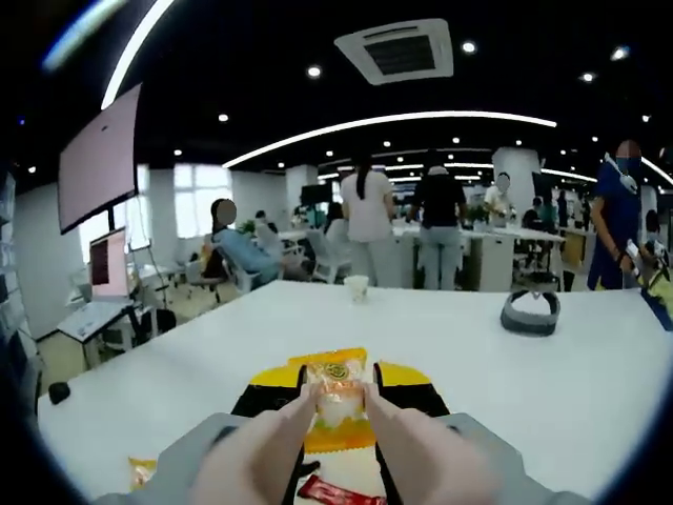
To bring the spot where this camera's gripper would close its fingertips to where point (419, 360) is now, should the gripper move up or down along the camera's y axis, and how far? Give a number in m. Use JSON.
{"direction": "down", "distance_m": 0.141}

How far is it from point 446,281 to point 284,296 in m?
1.69

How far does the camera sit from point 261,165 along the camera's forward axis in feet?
18.26

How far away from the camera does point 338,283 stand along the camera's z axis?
2.13m

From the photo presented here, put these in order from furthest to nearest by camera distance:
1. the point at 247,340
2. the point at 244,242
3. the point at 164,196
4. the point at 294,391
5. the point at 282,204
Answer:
the point at 282,204, the point at 164,196, the point at 244,242, the point at 247,340, the point at 294,391

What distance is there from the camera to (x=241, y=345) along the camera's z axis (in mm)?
478

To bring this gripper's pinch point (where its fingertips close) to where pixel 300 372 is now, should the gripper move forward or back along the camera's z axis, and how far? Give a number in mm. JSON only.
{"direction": "back", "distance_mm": 31}

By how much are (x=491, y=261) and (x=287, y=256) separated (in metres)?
2.43

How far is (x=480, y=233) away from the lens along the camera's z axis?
2.21m

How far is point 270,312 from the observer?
0.67 metres

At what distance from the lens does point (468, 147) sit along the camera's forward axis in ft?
15.00

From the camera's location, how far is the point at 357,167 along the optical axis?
1656 mm

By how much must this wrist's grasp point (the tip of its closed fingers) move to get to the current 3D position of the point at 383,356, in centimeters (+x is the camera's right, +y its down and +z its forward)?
(7.6, 14.0, 29.1)

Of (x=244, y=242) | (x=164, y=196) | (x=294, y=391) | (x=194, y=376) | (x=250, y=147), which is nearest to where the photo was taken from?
(x=294, y=391)

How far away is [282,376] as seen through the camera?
0.09 metres

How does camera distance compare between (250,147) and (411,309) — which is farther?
(250,147)

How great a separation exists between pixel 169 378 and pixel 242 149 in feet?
17.27

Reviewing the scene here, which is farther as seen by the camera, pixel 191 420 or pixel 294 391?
pixel 191 420

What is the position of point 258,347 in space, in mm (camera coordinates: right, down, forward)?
(-193, 206, 472)

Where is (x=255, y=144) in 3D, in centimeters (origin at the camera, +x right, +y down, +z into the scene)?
(-189.8, -258.3, 422.6)

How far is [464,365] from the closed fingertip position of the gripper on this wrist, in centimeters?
34.3

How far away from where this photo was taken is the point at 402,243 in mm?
2386

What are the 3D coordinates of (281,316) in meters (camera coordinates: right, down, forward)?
(-0.177, 0.168, 0.641)

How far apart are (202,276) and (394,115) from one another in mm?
3553

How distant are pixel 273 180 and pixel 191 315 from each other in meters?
4.99

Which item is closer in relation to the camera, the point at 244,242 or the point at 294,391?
the point at 294,391

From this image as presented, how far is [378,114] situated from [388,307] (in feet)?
12.03
